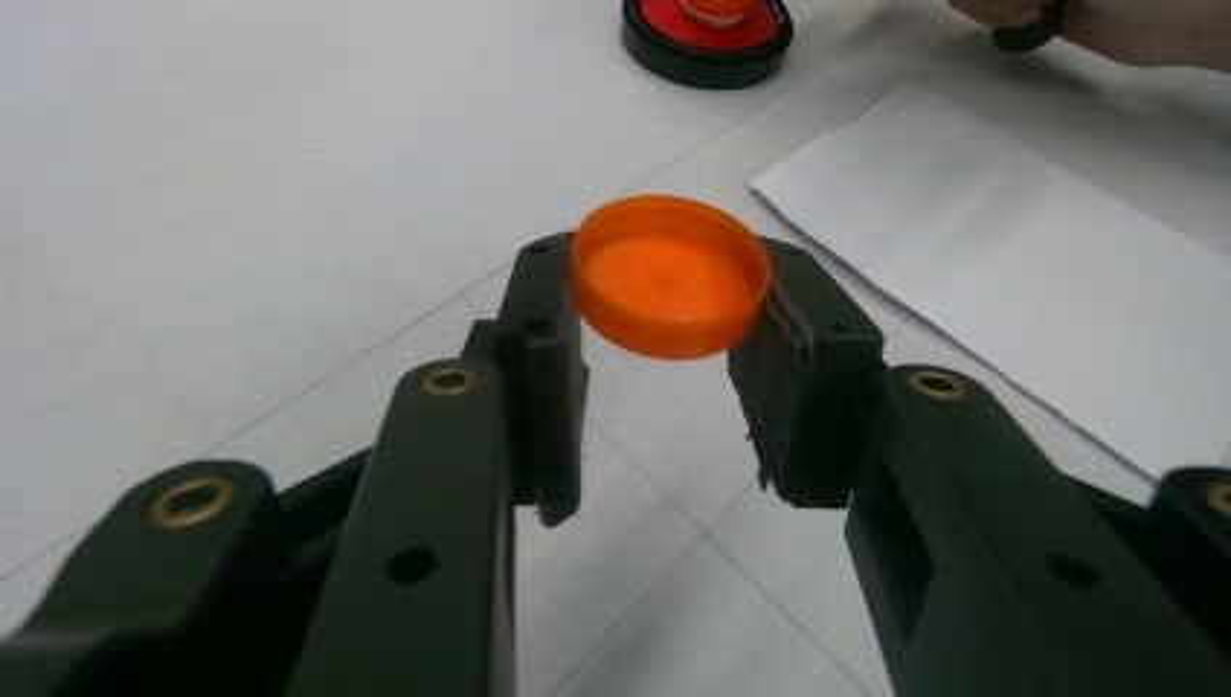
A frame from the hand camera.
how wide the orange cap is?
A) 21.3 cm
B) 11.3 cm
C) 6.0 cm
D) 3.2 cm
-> D
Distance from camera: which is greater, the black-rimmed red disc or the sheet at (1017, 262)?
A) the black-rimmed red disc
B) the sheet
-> A
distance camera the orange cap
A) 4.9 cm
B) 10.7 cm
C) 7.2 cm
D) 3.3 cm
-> B
